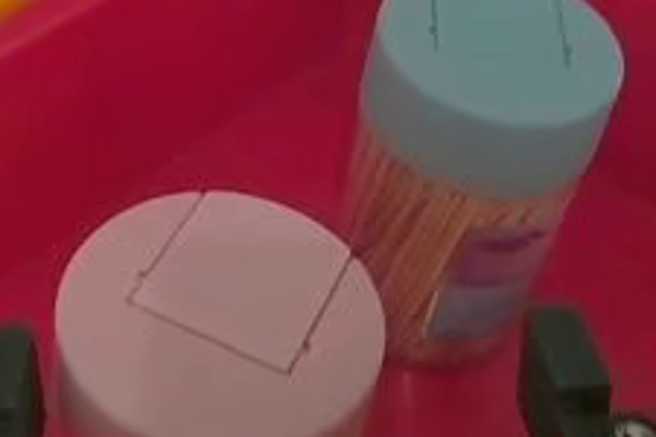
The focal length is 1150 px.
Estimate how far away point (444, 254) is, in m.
0.235
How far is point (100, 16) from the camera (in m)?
0.249
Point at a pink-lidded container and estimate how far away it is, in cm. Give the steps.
Pixel: (220, 324)
Opposite edges: (59, 408), (371, 393)
Size in the image = √((371 − 59)² + (408 − 393)²) = 312 px
Real size ≈ 4.5 cm
Depth = focal length × real size / size in the image = 1150 × 4.5 / 312 = 16.6 cm
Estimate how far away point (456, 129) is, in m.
0.213
